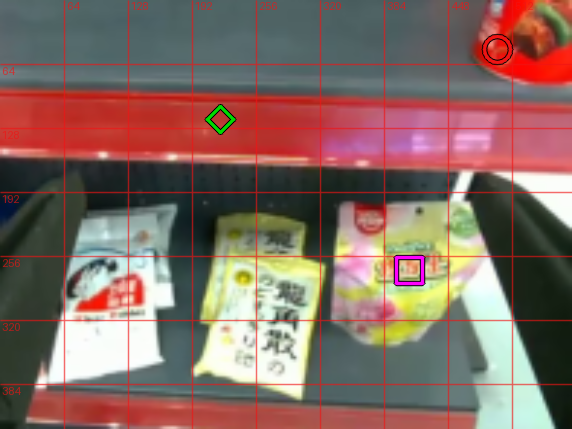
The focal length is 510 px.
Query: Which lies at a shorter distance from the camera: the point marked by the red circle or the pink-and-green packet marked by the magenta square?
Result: point marked by the red circle
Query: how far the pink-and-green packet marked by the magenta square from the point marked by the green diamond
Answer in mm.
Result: 361
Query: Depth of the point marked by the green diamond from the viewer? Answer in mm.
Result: 290
